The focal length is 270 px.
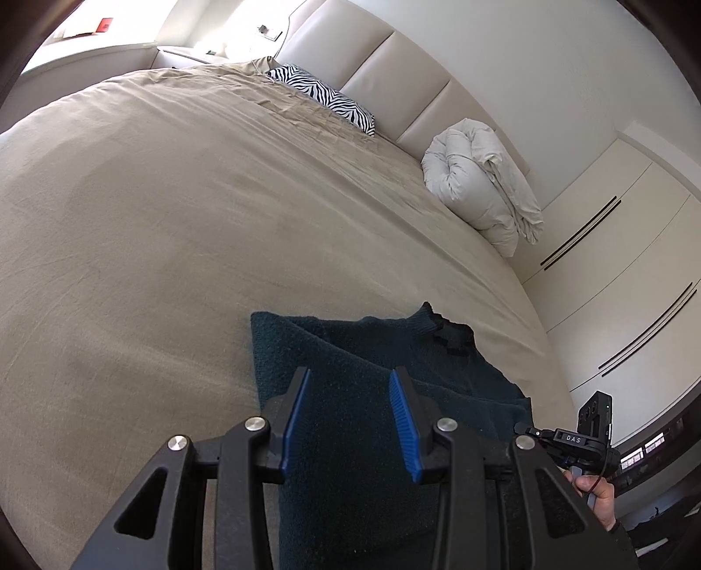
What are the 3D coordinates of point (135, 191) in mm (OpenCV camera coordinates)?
(-175, -88, 149)

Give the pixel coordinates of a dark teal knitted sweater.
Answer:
[376, 359]

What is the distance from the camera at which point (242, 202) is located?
23.1 centimetres

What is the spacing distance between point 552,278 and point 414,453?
88.35 inches

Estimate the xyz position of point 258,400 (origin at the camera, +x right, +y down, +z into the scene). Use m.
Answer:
(-0.053, 0.056, 0.137)

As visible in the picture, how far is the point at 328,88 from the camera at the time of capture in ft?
3.28

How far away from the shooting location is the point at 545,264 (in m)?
1.76

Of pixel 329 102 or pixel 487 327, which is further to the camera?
pixel 329 102

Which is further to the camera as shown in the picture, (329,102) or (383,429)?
(329,102)

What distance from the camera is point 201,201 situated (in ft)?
0.64

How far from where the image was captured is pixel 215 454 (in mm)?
63

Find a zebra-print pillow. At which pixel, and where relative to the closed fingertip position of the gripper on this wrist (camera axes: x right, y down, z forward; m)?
[324, 99], offset (-0.130, -0.958, 0.844)

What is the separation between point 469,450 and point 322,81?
5.372 ft

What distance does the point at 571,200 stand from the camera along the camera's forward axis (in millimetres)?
1619

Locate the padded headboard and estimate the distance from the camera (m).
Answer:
(394, 74), 1.095 m

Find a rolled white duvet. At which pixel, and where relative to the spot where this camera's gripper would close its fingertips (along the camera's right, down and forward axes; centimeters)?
(477, 184), offset (54.3, -53.9, 87.2)

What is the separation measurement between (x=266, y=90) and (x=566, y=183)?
7.904 ft

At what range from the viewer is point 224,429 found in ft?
0.38

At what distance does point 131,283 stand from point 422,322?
0.26m

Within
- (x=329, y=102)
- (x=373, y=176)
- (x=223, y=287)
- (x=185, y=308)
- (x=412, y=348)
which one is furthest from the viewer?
(x=329, y=102)

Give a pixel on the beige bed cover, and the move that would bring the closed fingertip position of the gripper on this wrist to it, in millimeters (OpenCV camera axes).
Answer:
(175,228), offset (-131, -88, 32)

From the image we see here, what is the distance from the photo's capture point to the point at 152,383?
10.1 centimetres
